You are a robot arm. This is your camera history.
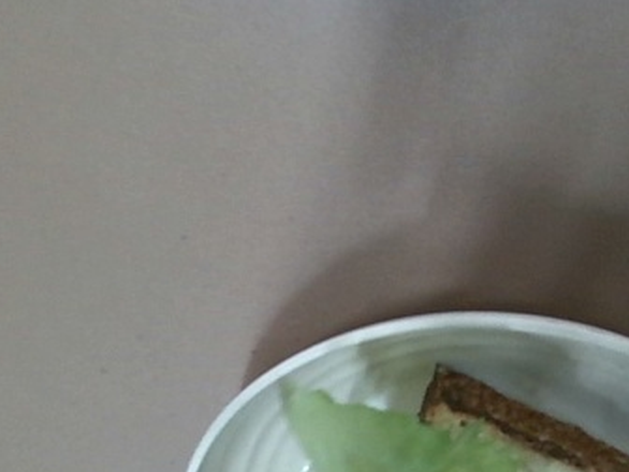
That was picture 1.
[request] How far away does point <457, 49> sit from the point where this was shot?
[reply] Its depth is about 17.5 cm.
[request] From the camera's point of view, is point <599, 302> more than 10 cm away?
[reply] Yes.
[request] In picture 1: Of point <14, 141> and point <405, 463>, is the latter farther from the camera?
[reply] No.
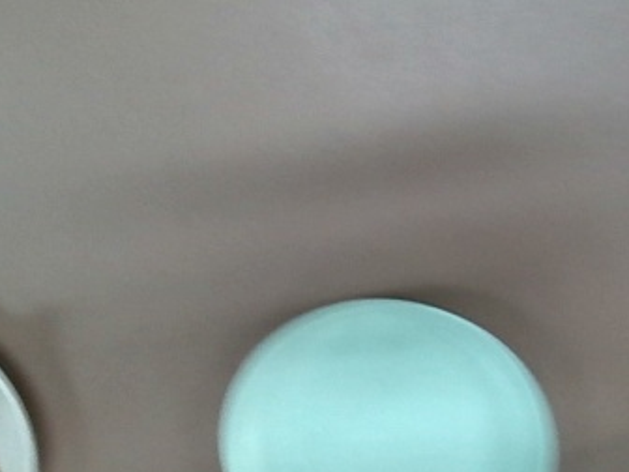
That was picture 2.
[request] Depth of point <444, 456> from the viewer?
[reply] It's 44.3 cm away.
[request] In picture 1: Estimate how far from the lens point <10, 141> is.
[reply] Estimated at 22.3 cm.
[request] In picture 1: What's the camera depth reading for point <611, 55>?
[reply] Its depth is about 16.4 cm.
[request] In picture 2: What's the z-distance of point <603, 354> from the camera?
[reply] Maybe 41.7 cm.
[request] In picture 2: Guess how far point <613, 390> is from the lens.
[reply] Looks like 42.1 cm.
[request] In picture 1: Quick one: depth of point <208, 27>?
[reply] 19.2 cm or so.
